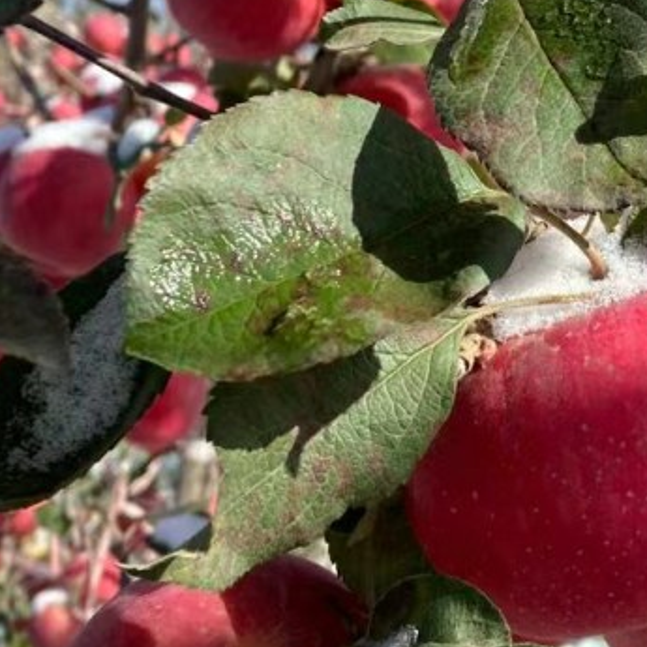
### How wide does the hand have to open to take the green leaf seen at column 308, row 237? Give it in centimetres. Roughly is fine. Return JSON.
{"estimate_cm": 5}

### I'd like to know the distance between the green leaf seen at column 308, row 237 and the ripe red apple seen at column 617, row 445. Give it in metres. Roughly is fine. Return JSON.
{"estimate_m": 0.08}

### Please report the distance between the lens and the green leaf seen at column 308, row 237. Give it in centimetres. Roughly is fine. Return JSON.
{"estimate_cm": 32}

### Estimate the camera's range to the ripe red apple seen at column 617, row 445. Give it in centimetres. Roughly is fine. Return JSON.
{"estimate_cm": 36}

